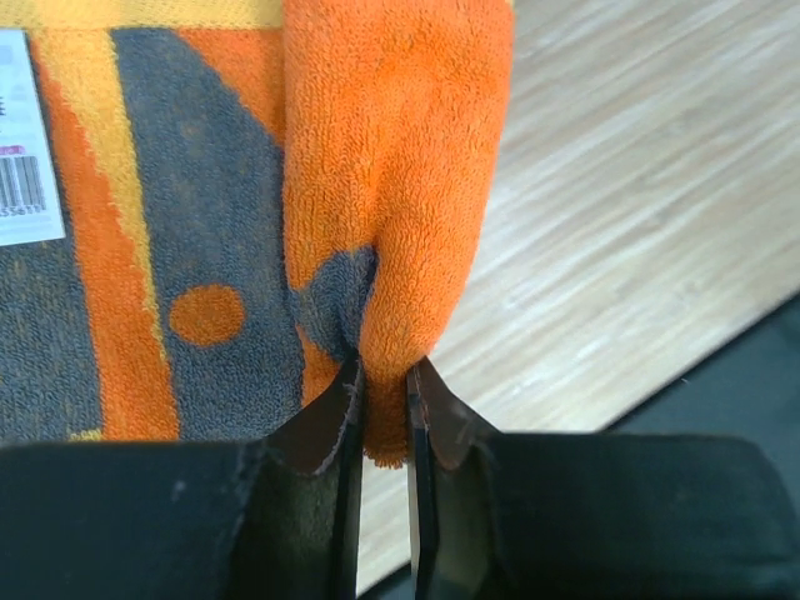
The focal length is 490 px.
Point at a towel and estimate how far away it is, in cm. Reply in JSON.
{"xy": [273, 165], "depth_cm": 13.2}
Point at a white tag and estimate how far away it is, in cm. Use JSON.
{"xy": [29, 193], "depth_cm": 12.4}
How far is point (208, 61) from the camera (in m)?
0.127
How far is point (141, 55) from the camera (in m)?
0.125
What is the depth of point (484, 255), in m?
0.166
